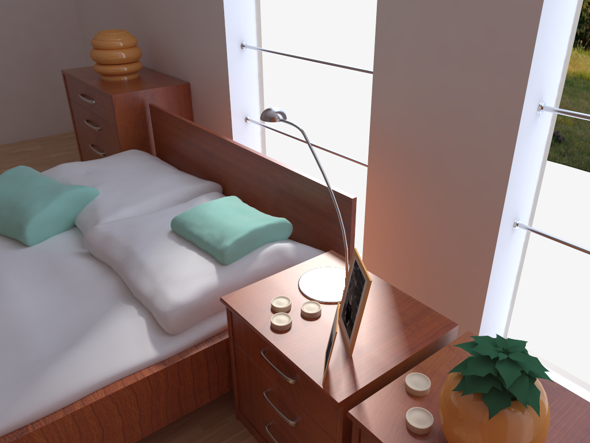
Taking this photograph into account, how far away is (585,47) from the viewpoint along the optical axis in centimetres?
303

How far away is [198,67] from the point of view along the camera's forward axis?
2.51 m

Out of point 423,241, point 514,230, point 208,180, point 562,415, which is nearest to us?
point 562,415

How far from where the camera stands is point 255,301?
127 cm

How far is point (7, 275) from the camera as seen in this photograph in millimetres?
1575

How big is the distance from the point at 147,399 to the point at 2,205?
102cm

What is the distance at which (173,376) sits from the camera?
1.30 m

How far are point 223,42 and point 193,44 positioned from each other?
29 cm

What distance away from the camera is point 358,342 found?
1.13 m

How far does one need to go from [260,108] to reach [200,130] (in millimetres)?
451

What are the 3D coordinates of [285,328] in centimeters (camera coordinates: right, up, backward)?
(-2, -24, -116)

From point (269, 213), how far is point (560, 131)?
2.35 meters

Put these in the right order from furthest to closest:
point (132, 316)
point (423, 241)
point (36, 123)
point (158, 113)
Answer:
point (36, 123)
point (158, 113)
point (423, 241)
point (132, 316)

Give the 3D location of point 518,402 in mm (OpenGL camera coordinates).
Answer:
(335, -272, -768)

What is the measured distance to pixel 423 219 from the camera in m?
1.62

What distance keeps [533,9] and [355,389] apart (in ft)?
3.07

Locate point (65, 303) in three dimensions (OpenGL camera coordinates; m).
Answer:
(-0.67, -0.24, -1.48)

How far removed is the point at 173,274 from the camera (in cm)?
144

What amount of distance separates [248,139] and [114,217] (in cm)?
89

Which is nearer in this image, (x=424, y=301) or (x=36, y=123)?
(x=424, y=301)

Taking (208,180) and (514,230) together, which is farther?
(208,180)

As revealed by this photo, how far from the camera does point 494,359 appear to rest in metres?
0.78

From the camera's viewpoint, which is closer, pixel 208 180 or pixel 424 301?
pixel 424 301
